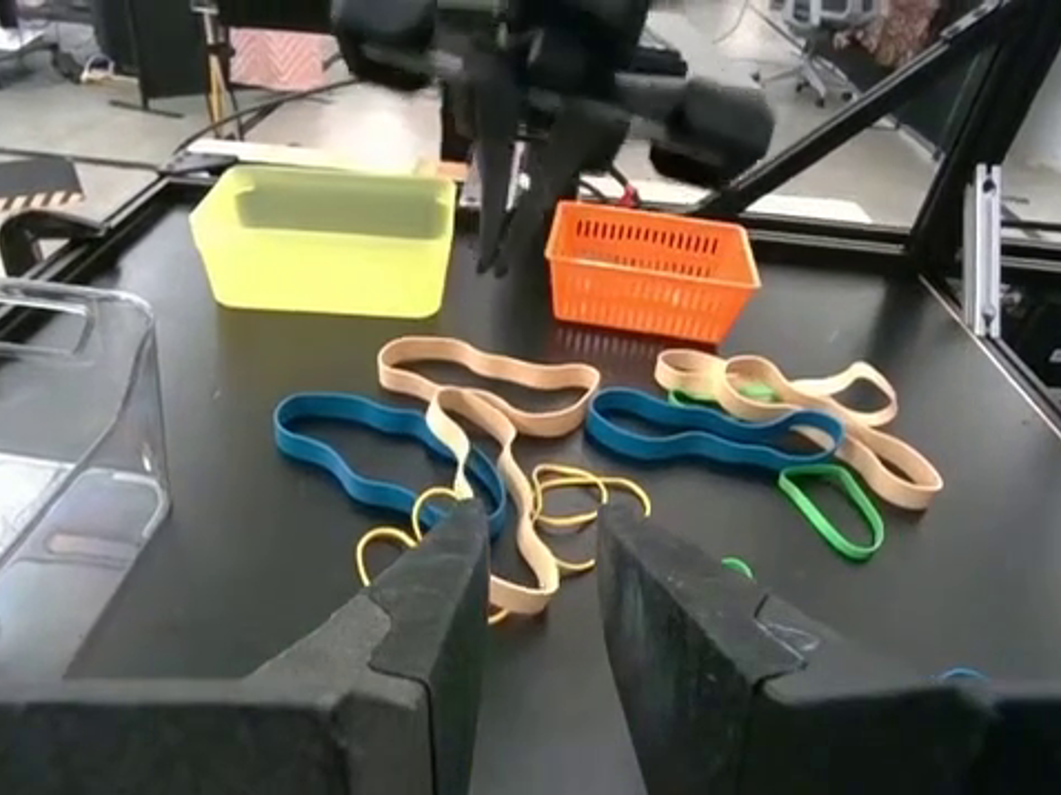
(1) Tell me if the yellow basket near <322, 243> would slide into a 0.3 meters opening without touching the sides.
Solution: yes
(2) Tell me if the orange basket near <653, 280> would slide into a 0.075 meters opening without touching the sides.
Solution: no
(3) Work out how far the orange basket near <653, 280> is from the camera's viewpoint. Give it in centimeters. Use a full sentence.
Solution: Along the camera's viewing axis, the orange basket near <653, 280> is 51.3 centimeters out.
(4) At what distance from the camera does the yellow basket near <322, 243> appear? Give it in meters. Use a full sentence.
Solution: The distance between the lens and the yellow basket near <322, 243> is 0.505 meters.
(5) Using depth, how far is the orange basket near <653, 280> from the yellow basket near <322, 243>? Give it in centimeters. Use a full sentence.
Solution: The distance separating the orange basket near <653, 280> and the yellow basket near <322, 243> is roughly 23.6 centimeters.
